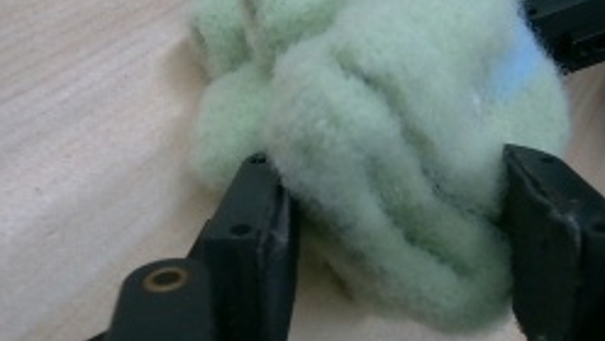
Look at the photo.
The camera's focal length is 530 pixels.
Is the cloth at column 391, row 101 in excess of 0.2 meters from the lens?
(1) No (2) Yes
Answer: (1) No
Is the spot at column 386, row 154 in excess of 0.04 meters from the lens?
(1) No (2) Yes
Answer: (2) Yes
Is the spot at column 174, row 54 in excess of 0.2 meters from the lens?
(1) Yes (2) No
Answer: (2) No
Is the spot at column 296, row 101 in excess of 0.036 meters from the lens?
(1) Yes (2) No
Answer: (1) Yes
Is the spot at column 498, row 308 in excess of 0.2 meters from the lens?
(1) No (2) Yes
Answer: (1) No
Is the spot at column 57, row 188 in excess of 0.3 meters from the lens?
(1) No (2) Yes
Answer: (1) No
